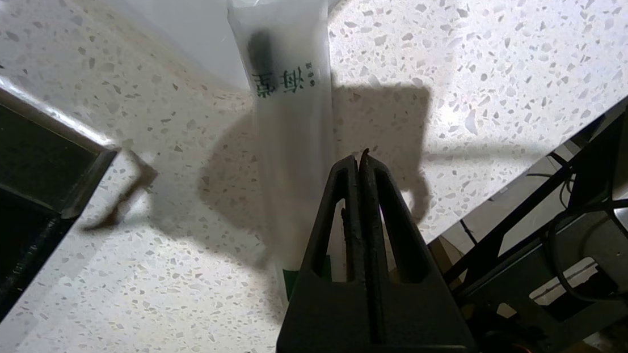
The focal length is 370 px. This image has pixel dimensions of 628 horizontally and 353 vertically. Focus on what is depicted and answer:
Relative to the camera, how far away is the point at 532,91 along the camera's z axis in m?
0.165

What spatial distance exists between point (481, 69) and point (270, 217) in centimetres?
11.9

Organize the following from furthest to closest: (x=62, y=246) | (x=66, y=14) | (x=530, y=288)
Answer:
(x=530, y=288)
(x=62, y=246)
(x=66, y=14)

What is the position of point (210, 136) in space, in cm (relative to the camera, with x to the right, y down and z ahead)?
(-4.5, -1.7, 16.5)

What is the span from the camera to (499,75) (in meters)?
0.160

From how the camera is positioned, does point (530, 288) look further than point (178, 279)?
Yes

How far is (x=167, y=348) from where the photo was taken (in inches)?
9.47

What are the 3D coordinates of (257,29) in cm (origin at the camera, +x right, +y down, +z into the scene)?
(-1.9, -5.0, 12.7)

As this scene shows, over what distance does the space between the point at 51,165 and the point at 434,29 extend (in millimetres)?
155

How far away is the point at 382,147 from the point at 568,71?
0.089 metres

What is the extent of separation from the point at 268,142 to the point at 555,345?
0.332m

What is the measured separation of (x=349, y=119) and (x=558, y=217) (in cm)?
17.7

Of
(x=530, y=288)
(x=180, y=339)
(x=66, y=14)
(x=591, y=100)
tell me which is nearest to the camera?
(x=66, y=14)

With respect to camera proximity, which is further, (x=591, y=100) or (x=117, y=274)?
(x=117, y=274)

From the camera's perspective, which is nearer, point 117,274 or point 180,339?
point 117,274

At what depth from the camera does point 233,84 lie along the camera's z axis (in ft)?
0.511

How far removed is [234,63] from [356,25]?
51 mm

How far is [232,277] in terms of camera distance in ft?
0.695

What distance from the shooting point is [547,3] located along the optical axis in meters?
0.145

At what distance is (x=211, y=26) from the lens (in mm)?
143

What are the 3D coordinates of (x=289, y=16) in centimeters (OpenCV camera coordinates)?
(-0.8, -5.4, 12.7)

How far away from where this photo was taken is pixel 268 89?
136 millimetres

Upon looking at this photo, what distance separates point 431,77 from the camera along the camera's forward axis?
0.158 metres
